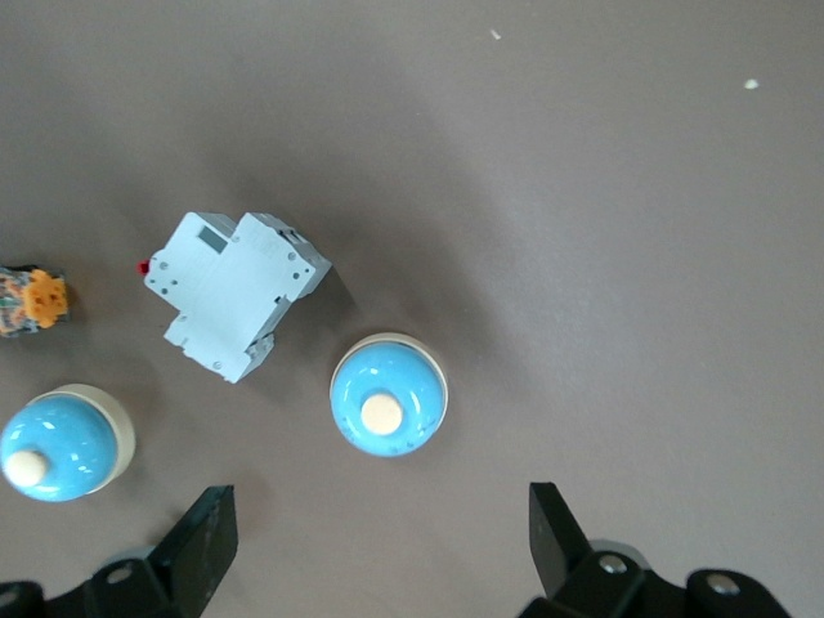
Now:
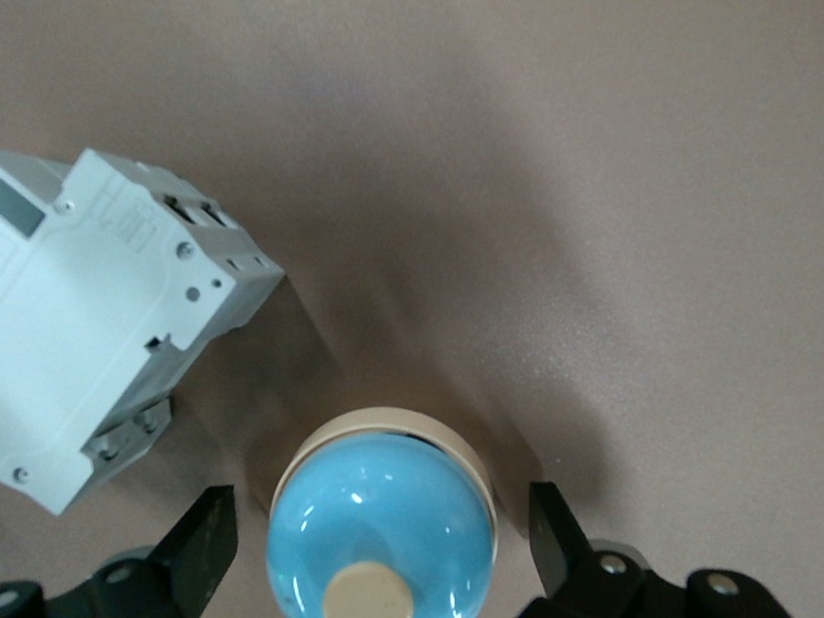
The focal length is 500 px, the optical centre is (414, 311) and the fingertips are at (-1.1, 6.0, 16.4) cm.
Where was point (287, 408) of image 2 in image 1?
[335, 336]
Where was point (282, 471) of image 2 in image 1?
[336, 365]
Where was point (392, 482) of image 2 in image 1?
[393, 364]
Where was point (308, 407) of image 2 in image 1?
[346, 335]
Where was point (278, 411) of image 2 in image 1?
[330, 338]
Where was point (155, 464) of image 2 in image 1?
[266, 370]
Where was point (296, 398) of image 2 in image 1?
[340, 330]
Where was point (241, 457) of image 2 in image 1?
[311, 363]
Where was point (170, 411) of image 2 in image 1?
[273, 340]
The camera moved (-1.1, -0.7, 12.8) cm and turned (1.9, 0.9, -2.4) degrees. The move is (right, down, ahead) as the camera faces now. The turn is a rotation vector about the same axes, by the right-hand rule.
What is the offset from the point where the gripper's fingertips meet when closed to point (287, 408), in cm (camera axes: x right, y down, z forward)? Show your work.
In image 1: (335, 336)
Lens distortion: small
Corrected for the turn = (335, 336) rotated by (-1.9, -0.9, 2.4) degrees = (325, 349)
Disparity in y = 349 − 408 = -59 px
Pixels from centre = 349 − 311 = 38 px
Depth = (focal length × move down − pixels from centre × move ahead) ÷ disparity = (500 × (-0.7) − 38 × 12.8) ÷ (-59) = (-350 − 486.4) ÷ (-59) = -836.4 ÷ (-59) = 14.2 cm
Right of the camera = (x − centre x) × depth ÷ focal length = (287 − 414) × 14.2 ÷ 500 = -3.6 cm
Down from the camera = (y − centre y) × depth ÷ focal length = (408 − 311) × 14.2 ÷ 500 = 2.8 cm
From the fingertips = (right, down, depth) − fingertips = (-3.6, 2.8, 14.2) − (-1.1, 6.0, 16.4) = (-2.5, -3.2, -2.2) cm
Between the fingers? no
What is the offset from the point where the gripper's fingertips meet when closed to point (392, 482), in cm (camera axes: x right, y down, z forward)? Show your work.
In image 1: (393, 364)
Lens distortion: small
Corrected for the turn = (393, 364) rotated by (-1.9, -0.9, 2.4) degrees = (382, 380)
Disparity in y = 380 − 482 = -102 px
Pixels from centre = 380 − 311 = 69 px
Depth = (focal length × move down − pixels from centre × move ahead) ÷ disparity = (500 × (-0.7) − 69 × 12.8) ÷ (-102) = (-350 − 883.2) ÷ (-102) = -1233.2 ÷ (-102) = 12.1 cm
Right of the camera = (x − centre x) × depth ÷ focal length = (392 − 414) × 12.1 ÷ 500 = -0.5 cm
Down from the camera = (y − centre y) × depth ÷ focal length = (482 − 311) × 12.1 ÷ 500 = 4.1 cm
From the fingertips = (right, down, depth) − fingertips = (-0.5, 4.1, 12.1) − (-1.1, 6.0, 16.4) = (0.6, -1.9, -4.3) cm
Between the fingers? no
